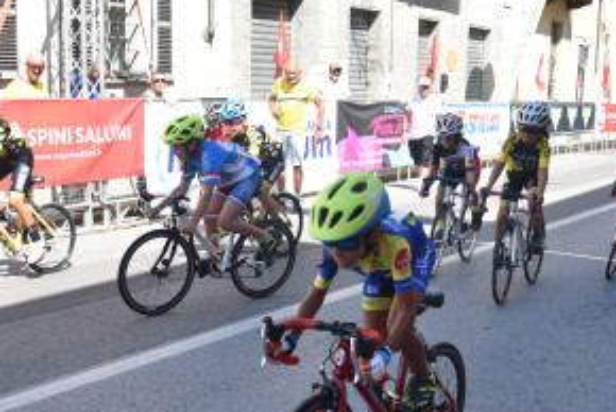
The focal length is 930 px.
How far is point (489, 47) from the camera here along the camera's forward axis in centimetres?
2867

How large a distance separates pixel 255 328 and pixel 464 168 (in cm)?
341

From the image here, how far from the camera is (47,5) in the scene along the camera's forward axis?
13.6m

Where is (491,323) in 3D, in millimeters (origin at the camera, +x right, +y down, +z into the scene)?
(1493, 962, 7529)

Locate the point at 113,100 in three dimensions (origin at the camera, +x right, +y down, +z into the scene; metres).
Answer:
(-2.43, -1.30, 11.77)

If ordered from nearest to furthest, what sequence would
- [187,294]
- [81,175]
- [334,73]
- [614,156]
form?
[187,294], [81,175], [334,73], [614,156]

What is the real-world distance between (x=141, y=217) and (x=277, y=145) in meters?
2.47

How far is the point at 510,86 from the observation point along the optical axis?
27958mm

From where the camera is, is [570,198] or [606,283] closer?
[606,283]

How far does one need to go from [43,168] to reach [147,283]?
152 inches

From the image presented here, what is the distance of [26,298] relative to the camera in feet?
27.0

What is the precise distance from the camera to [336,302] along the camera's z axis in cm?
811

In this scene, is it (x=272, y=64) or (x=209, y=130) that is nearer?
(x=209, y=130)

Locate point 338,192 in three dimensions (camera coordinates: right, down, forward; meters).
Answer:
(0.13, -0.05, 3.88)

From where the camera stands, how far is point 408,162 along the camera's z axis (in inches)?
734

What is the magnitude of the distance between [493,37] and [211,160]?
22.3 m

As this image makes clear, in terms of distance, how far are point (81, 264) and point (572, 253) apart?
5570mm

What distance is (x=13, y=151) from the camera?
908 centimetres

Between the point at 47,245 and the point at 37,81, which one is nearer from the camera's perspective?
the point at 47,245

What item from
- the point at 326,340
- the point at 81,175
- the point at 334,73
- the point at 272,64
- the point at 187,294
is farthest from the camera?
the point at 272,64

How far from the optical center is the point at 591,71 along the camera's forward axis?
118ft

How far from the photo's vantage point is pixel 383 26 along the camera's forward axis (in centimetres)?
2261

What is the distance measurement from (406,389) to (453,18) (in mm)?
22682
